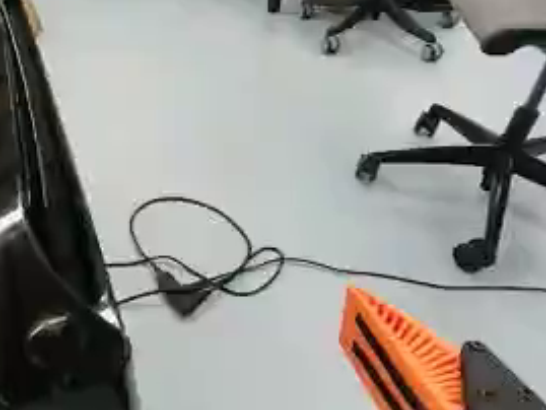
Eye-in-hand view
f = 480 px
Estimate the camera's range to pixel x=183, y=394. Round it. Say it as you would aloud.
ninety centimetres
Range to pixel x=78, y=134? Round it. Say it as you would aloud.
one hundred fifty centimetres
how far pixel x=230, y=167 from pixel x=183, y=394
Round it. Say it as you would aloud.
seventy-two centimetres
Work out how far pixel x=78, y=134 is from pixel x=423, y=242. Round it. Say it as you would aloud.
one hundred five centimetres
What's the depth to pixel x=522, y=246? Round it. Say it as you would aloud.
one hundred thirty-five centimetres
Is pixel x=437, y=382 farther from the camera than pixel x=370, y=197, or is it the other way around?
pixel x=370, y=197
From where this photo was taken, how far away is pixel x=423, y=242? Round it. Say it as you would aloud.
one hundred thirty-two centimetres
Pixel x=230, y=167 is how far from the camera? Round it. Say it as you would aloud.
one hundred forty-five centimetres
